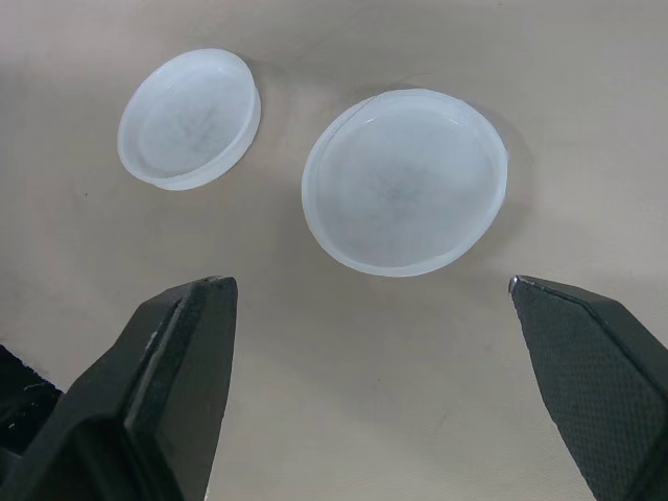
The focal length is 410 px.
Prompt: What's the depth to the spot at (x=425, y=241)? [cm]
Response: 12.7 centimetres, roughly.

Prompt: Find out if the spot at (x=114, y=30) is farther than 32 centimetres from the camera
Return a boolean.
Response: False

Prompt: Along the viewing direction, how far away is the spot at (x=112, y=362)? [cm]
Response: The spot at (x=112, y=362) sits about 6.1 centimetres away.

